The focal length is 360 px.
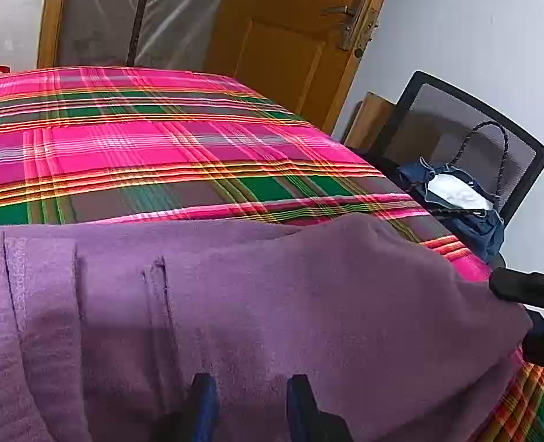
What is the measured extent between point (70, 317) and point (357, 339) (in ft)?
0.40

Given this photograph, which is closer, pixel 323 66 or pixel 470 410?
pixel 470 410

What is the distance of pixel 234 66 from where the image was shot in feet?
4.82

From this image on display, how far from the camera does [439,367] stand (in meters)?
0.15

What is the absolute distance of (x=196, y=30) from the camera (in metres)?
1.62

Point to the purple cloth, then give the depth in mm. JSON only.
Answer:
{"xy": [256, 302], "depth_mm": 154}

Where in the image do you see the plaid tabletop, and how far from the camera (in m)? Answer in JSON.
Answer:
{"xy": [116, 145], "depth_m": 0.291}

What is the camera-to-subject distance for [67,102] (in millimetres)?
366

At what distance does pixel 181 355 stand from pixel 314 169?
0.914 feet

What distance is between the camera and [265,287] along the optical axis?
162 millimetres

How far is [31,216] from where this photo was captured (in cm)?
18.6

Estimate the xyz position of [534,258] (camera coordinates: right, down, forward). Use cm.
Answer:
(71.2, 5.9, 77.3)

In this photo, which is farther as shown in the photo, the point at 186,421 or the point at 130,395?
the point at 130,395

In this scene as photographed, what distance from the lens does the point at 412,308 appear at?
16.8 cm

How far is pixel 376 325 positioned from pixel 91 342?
0.13 m

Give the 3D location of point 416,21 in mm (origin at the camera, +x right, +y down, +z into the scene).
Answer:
(481, -696, 1002)

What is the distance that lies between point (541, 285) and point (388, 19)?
1.24 metres

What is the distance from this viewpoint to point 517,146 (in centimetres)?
72.6

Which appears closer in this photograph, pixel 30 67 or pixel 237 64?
pixel 30 67
